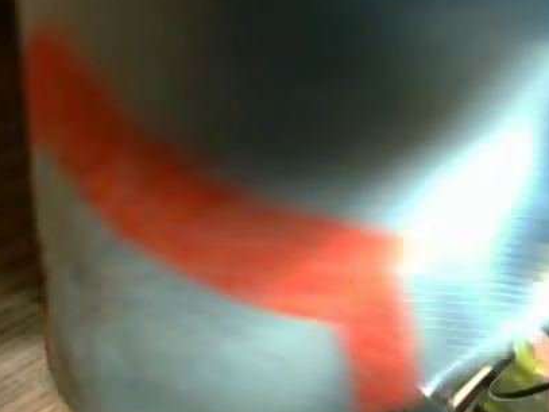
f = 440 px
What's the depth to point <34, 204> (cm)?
6.6 centimeters.
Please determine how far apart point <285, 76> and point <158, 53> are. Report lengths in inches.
0.6 inches.
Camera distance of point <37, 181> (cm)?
6.2 centimeters.
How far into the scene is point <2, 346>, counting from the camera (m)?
0.078 meters.
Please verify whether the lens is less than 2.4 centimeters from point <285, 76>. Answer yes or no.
No.
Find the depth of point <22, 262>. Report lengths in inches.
2.8 inches.
